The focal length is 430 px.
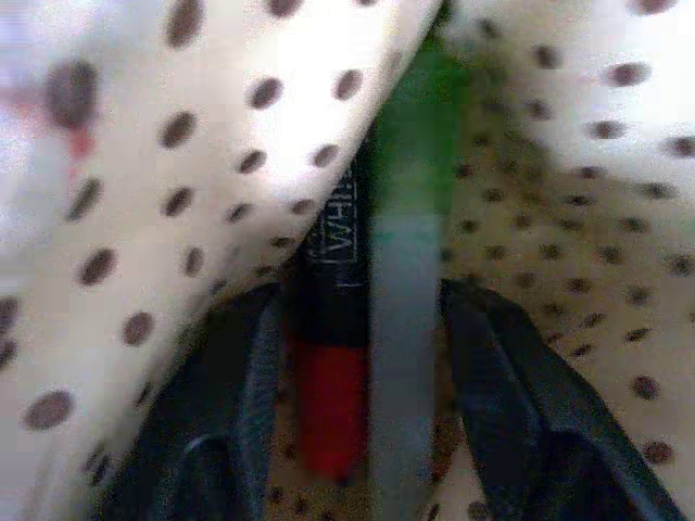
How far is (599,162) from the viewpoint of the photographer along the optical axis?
7.6cm

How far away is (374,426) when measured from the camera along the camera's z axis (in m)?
0.098

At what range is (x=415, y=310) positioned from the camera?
93mm

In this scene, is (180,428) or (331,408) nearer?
(180,428)

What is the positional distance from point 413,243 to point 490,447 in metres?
0.040

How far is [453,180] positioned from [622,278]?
1.58 inches

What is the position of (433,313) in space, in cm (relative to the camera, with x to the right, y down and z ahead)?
(2.0, 1.2, 9.3)

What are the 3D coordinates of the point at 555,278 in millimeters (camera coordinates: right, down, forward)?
(50, 4, 99)

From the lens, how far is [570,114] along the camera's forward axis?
0.074 metres

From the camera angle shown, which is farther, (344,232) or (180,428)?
(344,232)

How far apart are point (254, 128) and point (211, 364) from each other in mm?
37

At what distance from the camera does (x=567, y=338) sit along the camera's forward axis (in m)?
0.094

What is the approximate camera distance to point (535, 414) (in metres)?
0.062

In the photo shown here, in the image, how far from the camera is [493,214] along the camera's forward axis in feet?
0.336

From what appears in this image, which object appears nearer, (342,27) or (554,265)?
(342,27)

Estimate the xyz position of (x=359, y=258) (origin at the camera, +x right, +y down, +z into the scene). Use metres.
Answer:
(0.004, 0.000, 0.094)

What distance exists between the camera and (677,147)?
68 millimetres

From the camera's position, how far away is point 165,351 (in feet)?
0.218
